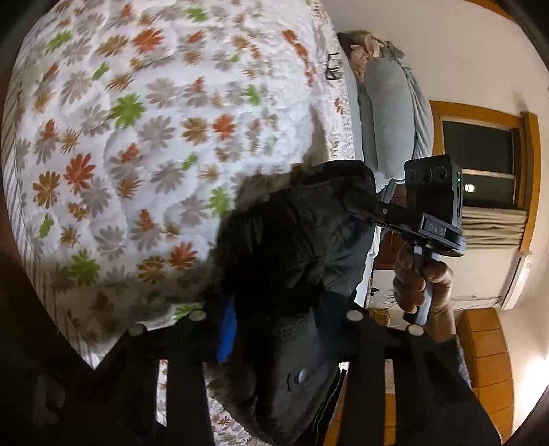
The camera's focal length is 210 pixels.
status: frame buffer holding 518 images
Camera distance of the spot at (295, 260)?
=> I'd estimate 10.3 cm.
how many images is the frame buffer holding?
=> 518 images
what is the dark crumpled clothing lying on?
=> it's lying on the bedding with the flower print.
Can you estimate how far the flowered quilt at (144, 143) is from the spot at (390, 113)?
=> My estimate is 116.1 cm.
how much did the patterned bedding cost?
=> i can't tell its price from a photo.
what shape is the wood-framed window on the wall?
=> it looks rectangular.
